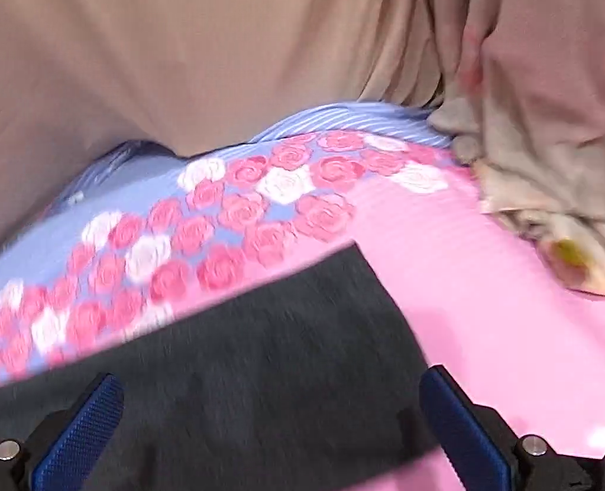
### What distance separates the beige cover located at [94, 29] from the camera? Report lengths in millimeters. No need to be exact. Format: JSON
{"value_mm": 184}

